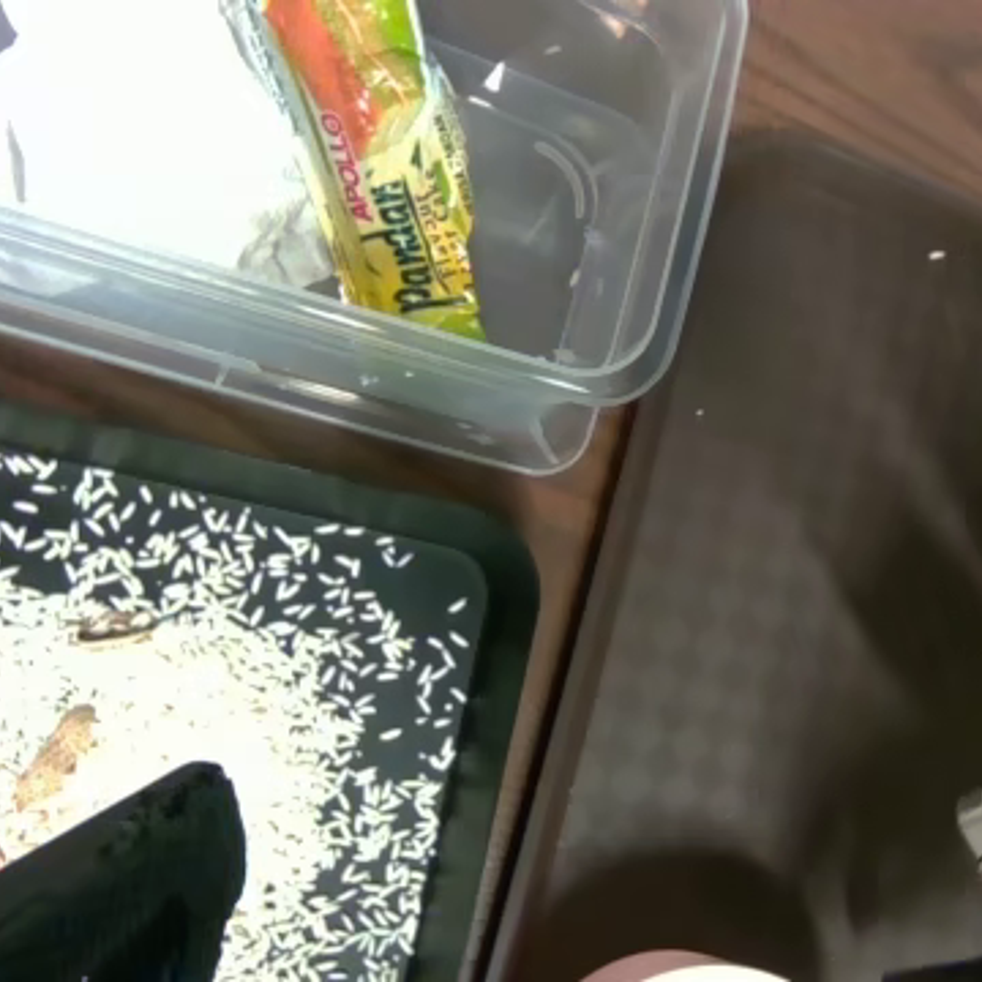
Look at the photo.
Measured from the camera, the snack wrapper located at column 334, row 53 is 25.6 cm away.
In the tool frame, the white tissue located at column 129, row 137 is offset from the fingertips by 15.3 cm left, 5.1 cm up and 22.1 cm forward.
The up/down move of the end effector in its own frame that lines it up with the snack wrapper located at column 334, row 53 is 7.4 cm up.
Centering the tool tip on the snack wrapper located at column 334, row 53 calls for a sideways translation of 8.4 cm left.
